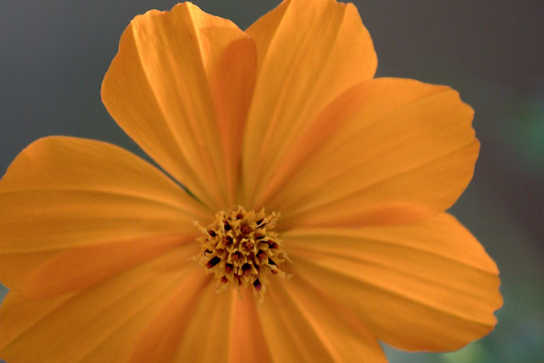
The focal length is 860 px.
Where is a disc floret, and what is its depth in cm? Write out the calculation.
Position in the image: (242, 248)
Opposite edges: (196, 224), (284, 272)
Size in pixels = √((284 - 196)² + (272 - 224)²) = 100 px
Actual size ≈ 1.0 cm
Distance = focal length · actual size / size in pixels = 860 · 1.0 / 100 = 8.6 cm
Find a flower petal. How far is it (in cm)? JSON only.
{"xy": [80, 216], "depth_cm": 8.5}
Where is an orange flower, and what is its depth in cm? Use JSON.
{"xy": [240, 241], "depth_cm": 8.8}
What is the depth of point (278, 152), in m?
0.09
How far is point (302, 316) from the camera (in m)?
0.09
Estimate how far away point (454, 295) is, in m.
0.08
